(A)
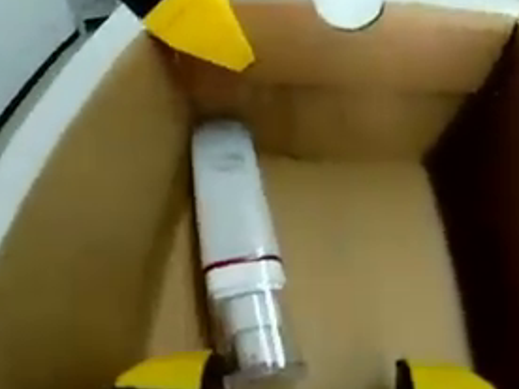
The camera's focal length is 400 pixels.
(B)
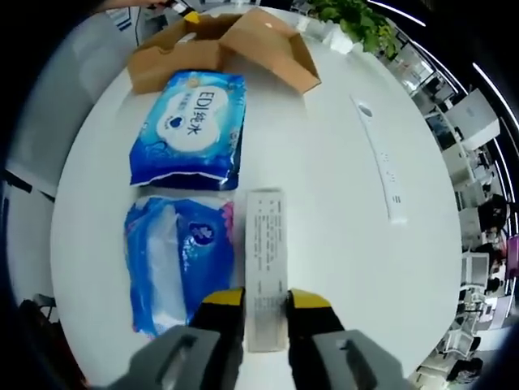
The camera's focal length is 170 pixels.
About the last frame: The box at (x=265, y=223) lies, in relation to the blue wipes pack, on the right side of it in the image.
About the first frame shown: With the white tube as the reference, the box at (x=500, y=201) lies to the right in the picture.
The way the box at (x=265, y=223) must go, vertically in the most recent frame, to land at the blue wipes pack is up.
